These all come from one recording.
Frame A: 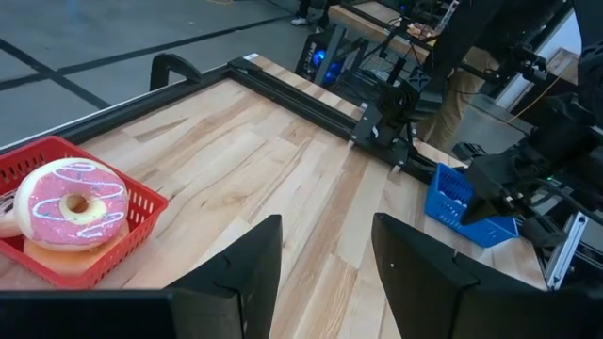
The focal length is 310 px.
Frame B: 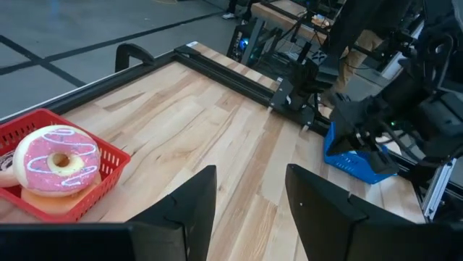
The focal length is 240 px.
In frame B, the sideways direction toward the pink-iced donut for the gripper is left.
